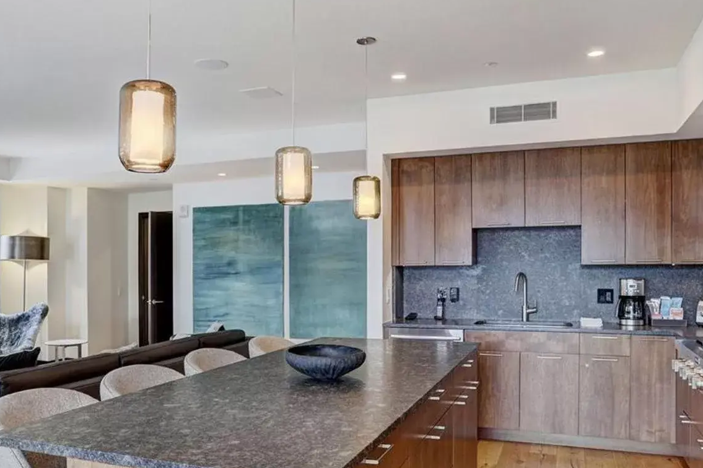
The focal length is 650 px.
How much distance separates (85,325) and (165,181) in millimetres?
2323

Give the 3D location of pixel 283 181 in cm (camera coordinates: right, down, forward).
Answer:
(-34, -26, 317)

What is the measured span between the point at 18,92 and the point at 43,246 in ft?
11.5

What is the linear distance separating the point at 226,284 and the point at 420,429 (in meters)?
5.78

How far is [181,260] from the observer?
817 centimetres

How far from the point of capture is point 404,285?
587cm

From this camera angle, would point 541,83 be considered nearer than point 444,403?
No

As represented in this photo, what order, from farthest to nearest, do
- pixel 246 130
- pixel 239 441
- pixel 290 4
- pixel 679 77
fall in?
1. pixel 246 130
2. pixel 679 77
3. pixel 290 4
4. pixel 239 441

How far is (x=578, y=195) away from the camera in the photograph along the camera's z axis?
5325mm

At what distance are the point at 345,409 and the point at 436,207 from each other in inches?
144

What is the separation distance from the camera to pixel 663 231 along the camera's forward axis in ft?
16.8

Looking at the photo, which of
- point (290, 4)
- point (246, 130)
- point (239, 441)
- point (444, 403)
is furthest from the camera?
point (246, 130)

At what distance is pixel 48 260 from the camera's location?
8070mm

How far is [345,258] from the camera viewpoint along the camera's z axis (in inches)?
290

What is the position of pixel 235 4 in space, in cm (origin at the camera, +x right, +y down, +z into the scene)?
(-63, -122, 348)

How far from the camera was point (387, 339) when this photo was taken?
4676 mm

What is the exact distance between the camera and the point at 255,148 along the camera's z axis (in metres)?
6.70

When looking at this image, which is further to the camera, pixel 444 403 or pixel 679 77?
pixel 679 77

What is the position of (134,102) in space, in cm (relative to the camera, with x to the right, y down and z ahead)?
(-75, -45, 219)

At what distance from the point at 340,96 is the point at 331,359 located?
10.6ft

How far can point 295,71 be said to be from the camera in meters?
4.68

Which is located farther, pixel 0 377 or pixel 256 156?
pixel 256 156

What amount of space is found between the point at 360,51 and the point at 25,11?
2012 millimetres
